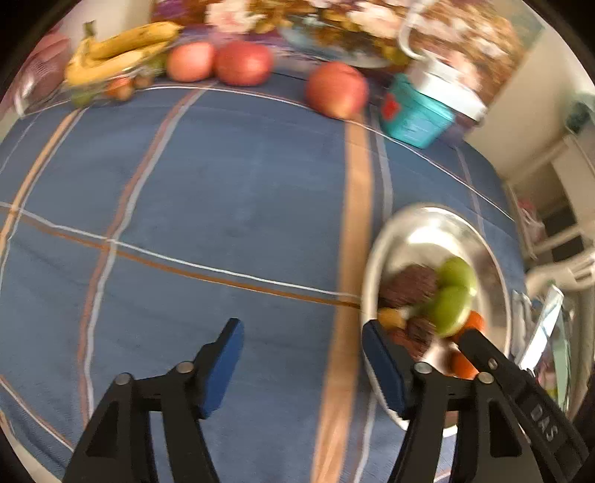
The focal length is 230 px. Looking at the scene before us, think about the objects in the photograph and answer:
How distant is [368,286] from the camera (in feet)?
0.493

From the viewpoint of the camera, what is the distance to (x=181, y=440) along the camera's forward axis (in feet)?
0.129

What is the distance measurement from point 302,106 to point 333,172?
113 mm

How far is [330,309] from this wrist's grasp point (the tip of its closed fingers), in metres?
0.047

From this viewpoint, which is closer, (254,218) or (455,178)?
(254,218)

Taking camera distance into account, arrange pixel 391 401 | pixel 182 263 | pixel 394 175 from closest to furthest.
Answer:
pixel 391 401
pixel 182 263
pixel 394 175

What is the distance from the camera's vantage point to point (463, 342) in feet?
0.406

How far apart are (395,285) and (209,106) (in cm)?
26.9

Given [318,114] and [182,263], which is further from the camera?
[318,114]

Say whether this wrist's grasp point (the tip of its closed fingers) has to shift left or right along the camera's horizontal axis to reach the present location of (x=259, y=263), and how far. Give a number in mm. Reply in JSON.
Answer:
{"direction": "left", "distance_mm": 31}

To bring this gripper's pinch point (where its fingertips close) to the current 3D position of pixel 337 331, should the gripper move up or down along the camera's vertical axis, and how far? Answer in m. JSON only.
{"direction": "down", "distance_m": 0.019}

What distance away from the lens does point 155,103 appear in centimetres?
18.7

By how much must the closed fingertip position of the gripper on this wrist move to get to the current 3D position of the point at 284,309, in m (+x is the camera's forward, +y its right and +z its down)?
(0.033, -0.012, 0.001)

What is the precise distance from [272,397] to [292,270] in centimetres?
9.7

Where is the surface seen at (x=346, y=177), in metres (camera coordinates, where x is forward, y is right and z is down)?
(0.209, 0.044, -0.082)

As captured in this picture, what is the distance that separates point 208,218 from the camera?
6.60 inches

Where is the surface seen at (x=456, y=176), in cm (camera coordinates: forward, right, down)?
(28.9, 25.1, -13.7)

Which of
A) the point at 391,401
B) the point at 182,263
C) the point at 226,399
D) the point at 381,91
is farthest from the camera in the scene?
the point at 381,91

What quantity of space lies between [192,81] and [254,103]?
11.0 centimetres

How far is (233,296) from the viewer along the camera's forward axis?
0.157 metres

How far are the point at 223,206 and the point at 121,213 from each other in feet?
0.311

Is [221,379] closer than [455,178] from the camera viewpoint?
Yes

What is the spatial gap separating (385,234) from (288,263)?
3.11 inches

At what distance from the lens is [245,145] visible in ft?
0.640

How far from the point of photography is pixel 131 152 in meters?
0.164

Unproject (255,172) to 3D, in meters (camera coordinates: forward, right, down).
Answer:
(0.189, -0.040, -0.079)

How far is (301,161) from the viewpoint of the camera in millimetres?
203
